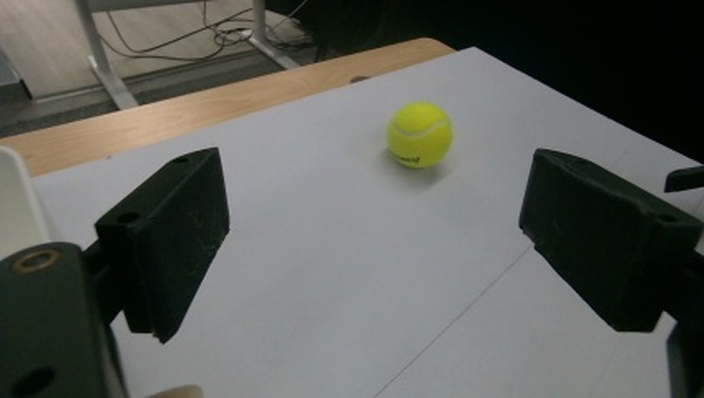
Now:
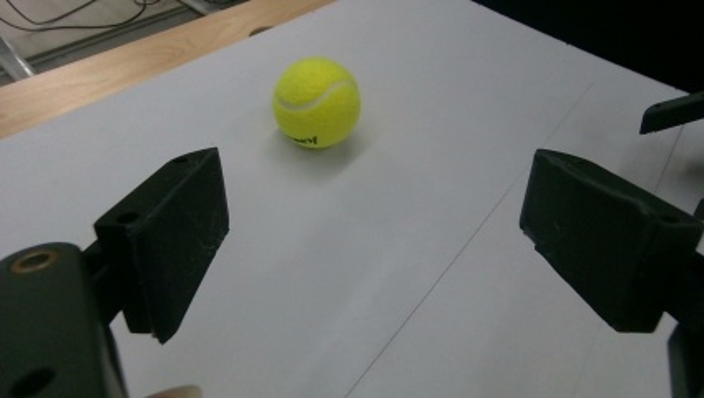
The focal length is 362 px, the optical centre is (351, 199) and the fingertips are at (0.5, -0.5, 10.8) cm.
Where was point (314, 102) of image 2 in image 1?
[424, 132]
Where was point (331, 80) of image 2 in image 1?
[437, 118]
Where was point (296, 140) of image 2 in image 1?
[401, 158]
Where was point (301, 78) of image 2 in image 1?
[416, 114]
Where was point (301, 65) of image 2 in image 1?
[416, 105]
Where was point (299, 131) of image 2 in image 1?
[407, 152]
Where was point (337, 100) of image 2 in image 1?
[440, 133]
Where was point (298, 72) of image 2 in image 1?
[414, 109]
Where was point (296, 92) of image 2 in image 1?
[411, 123]
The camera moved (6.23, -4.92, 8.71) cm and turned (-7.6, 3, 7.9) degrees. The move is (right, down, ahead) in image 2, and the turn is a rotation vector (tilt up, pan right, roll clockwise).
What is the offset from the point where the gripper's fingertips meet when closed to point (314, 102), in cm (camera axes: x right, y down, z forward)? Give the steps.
Same point in image 1: (424, 132)
Lens distortion: small
Without the rotation = (424, 132) rotated by (7.6, -3, -7.9) degrees = (393, 73)
Shift in x = 393 - 314 = 79 px
Pixels from centre = 393 - 351 = 42 px
Depth = (focal length · move right - pixels from centre · move ahead) / shift = (362 · 6.23 - 42 · 8.71) / 79 = (2255.26 - 365.82) / 79 = 1889.44 / 79 = 23.9 cm
Right of the camera = (x - centre x) · depth / focal length = (314 - 351) · 23.9 / 362 = -2.4 cm
Down from the camera = (y - centre y) · depth / focal length = (102 - 199) · 23.9 / 362 = -6.4 cm
From the fingertips = (right, down, depth) - fingertips = (-2.4, -6.4, 23.9) - (0.5, -0.5, 10.8) = (-2.9, -5.9, 13.1) cm
Between the fingers? no
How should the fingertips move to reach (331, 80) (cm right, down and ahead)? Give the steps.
Same point in image 1: (437, 118)
Lens distortion: small
Without the rotation = (437, 118) rotated by (7.6, -3, -7.9) degrees = (405, 57)
Shift in x = 405 - 331 = 74 px
Pixels from centre = 405 - 351 = 54 px
Depth = (focal length · move right - pixels from centre · move ahead) / shift = (362 · 6.23 - 54 · 8.71) / 74 = (2255.26 - 470.34) / 74 = 1784.92 / 74 = 24.1 cm
Right of the camera = (x - centre x) · depth / focal length = (331 - 351) · 24.1 / 362 = -1.3 cm
Down from the camera = (y - centre y) · depth / focal length = (80 - 199) · 24.1 / 362 = -7.9 cm
From the fingertips = (right, down, depth) - fingertips = (-1.3, -7.9, 24.1) - (0.5, -0.5, 10.8) = (-1.8, -7.4, 13.3) cm
Between the fingers? no
